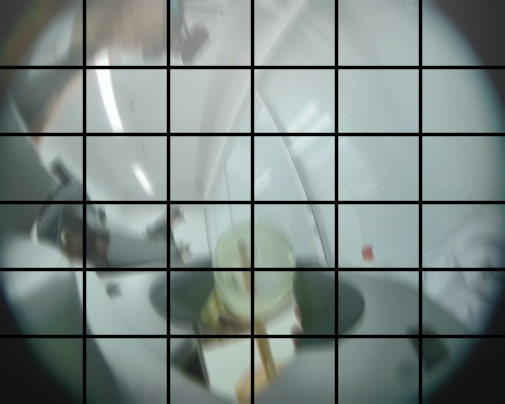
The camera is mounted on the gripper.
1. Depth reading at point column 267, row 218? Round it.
It's 81 centimetres away.
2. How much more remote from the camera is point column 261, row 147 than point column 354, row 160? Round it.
Just about 50 centimetres.
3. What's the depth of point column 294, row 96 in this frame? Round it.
52 centimetres, roughly.
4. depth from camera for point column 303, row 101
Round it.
48 centimetres.
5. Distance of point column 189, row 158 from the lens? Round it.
Somewhere near 302 centimetres.
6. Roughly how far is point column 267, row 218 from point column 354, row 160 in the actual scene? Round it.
My estimate is 61 centimetres.
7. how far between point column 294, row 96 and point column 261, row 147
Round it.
~40 centimetres
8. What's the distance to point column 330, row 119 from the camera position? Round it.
Roughly 38 centimetres from the viewpoint.
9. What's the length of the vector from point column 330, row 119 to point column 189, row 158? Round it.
They're about 348 centimetres apart.
